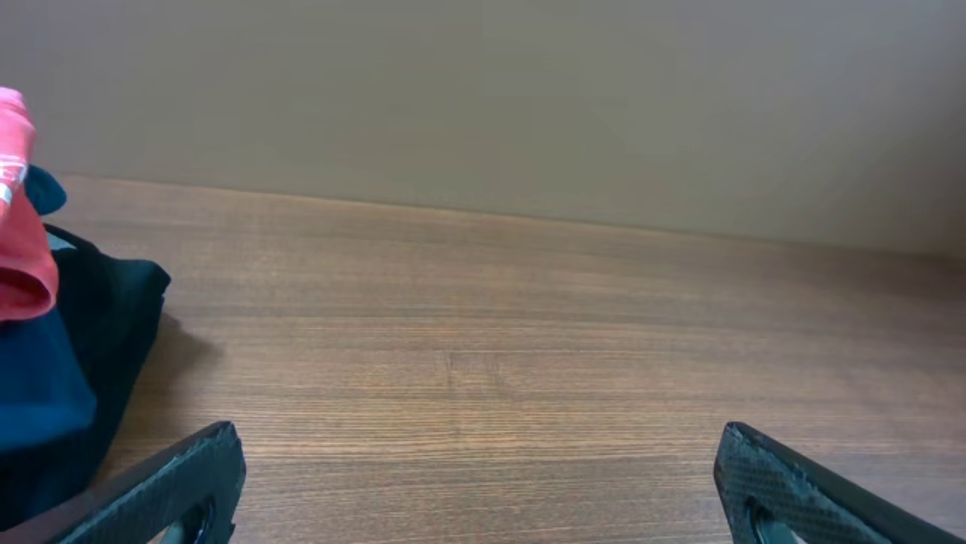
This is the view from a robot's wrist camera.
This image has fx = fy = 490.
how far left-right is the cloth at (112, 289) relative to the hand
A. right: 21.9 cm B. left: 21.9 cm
B
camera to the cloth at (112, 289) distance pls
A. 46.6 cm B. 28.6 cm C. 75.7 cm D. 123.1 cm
B
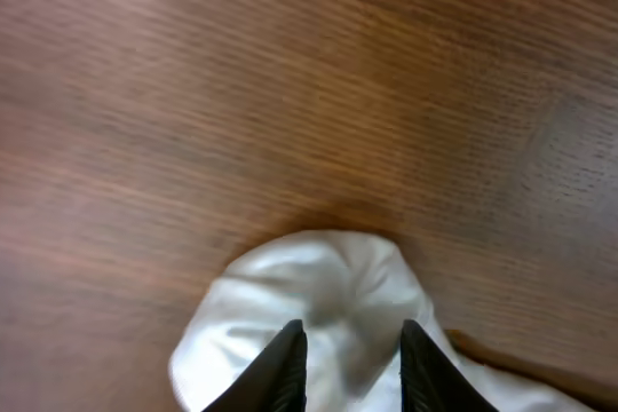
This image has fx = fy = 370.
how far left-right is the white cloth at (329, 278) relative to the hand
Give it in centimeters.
left: 0.7 cm
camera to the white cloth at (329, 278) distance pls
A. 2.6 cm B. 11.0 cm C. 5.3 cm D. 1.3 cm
B
